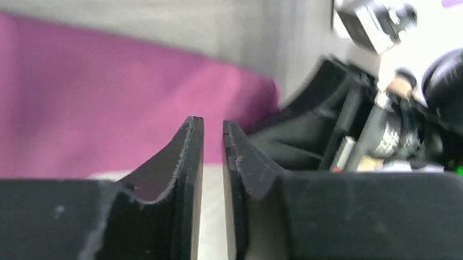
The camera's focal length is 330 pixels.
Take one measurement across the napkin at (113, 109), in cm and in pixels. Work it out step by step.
Physical size ≈ 8.0 cm
Edge pixels: (113, 35), (113, 172)
Size in the image = 172 − 35 = 137 px
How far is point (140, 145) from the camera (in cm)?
20.9
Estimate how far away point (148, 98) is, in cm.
21.3
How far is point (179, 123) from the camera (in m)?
0.235
